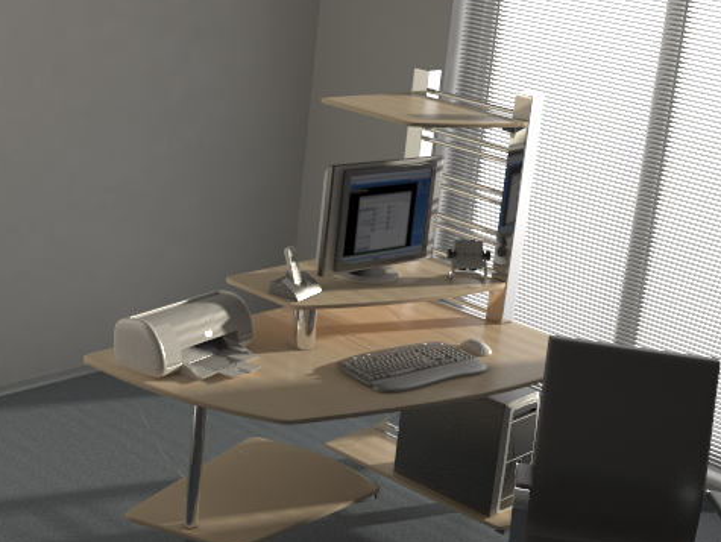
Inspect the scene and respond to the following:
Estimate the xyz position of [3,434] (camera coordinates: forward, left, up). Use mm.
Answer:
(5289, 1345, -617)

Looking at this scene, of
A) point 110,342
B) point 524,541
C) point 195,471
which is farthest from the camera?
point 110,342

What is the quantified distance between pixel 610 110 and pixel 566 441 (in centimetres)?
222

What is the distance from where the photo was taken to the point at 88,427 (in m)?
5.42

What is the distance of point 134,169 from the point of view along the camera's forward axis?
5835mm

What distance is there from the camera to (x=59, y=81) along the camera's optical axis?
17.8 feet

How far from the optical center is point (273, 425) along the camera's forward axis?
5.60 metres

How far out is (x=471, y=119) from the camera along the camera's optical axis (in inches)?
178

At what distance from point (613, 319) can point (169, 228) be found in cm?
201

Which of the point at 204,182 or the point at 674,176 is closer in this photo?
the point at 674,176

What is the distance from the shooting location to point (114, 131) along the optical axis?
18.7 ft

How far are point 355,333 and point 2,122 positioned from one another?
67.9 inches

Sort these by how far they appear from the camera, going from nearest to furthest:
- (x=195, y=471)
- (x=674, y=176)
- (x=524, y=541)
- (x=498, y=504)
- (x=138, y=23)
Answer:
(x=524, y=541) → (x=195, y=471) → (x=498, y=504) → (x=674, y=176) → (x=138, y=23)

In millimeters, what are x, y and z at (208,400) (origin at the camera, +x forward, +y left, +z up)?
(3929, 430, -367)

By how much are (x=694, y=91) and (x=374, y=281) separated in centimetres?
156

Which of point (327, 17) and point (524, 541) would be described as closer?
point (524, 541)

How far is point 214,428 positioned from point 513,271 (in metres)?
1.48

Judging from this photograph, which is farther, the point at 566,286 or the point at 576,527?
the point at 566,286

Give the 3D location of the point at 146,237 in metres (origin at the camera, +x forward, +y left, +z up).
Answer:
(5.99, 0.93, 0.15)

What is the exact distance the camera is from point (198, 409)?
4023 millimetres

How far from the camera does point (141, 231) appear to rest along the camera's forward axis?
5966mm

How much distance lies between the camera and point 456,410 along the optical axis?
472cm

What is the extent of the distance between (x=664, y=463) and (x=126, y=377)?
61.8 inches
